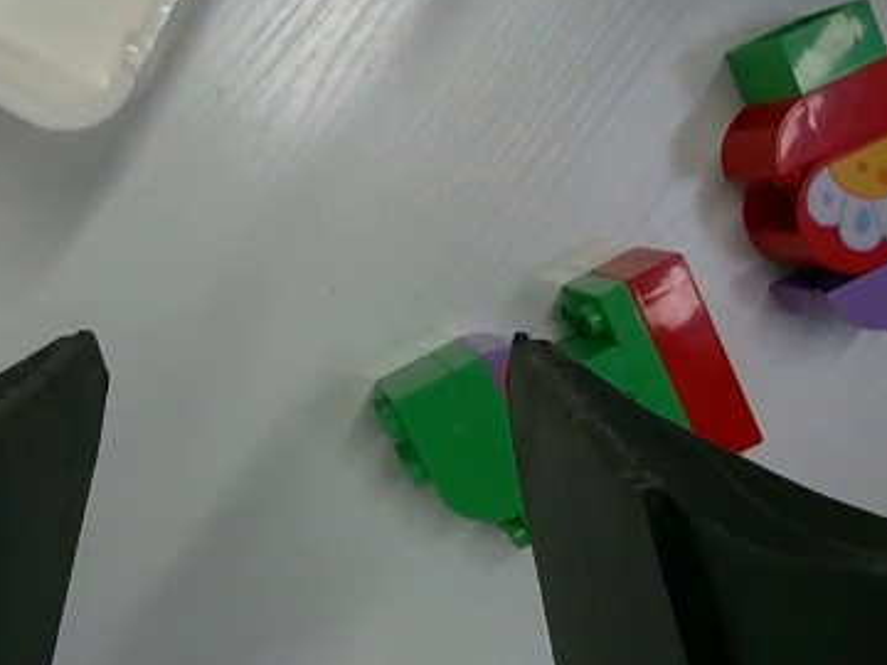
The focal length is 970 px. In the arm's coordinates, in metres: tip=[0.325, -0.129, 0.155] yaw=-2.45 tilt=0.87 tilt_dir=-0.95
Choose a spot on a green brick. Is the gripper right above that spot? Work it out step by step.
Green brick: at (836, 43)
Going straight down, the gripper lands at: (282, 302)
Offset right in the image ≈ 0.165 m
Offset up in the image ≈ 0.077 m
Image right, in the arm's axes = (cos(yaw), sin(yaw)) = (cos(-2.45), sin(-2.45)) = (-0.770, -0.638)
Image up, in the arm's axes = (-sin(yaw), cos(yaw)) = (0.638, -0.770)
Move = offset right * image right + offset up * image up = 0.165 * (-0.770, -0.638) + 0.077 * (0.638, -0.770) = (-0.078, -0.165) m
Goal = tip + move = (0.325, -0.129) + (-0.078, -0.165) = (0.247, -0.294) m
Length of the move = sqrt((-0.078)^2 + (-0.165)^2) = 0.183 m
Lined up (within 0.02 m)? 0.183 >= 0.02, so no
